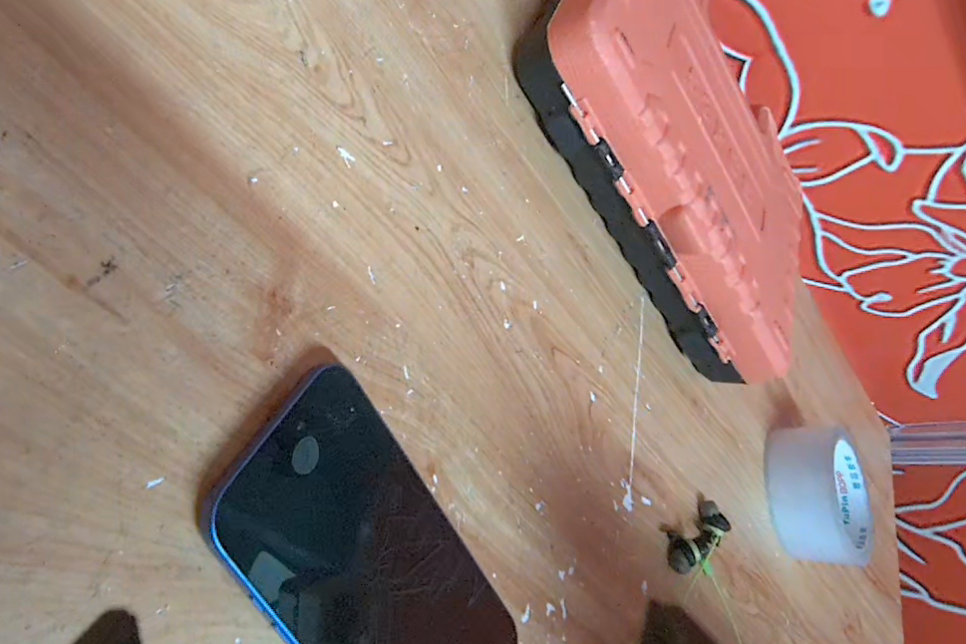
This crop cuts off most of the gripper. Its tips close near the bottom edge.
The distance separating the phone at (x=329, y=528) from the fingertips is 5 inches.
